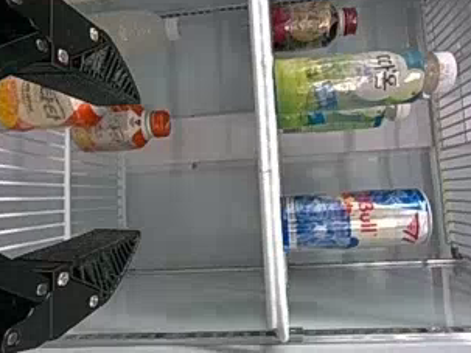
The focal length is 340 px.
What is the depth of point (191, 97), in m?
0.644
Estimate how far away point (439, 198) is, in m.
0.573
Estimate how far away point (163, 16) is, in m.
0.627
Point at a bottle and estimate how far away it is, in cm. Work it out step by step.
Pixel: (310, 22)
Endpoints: (312, 1), (316, 46)
Apparent span = √((316 − 312)² + (46 − 1)²) = 45 px
Physical span ≈ 6.2 cm
Distance from the camera = focal length × physical span ÷ apparent span = 340 × 6.2 ÷ 45 = 46.8 cm
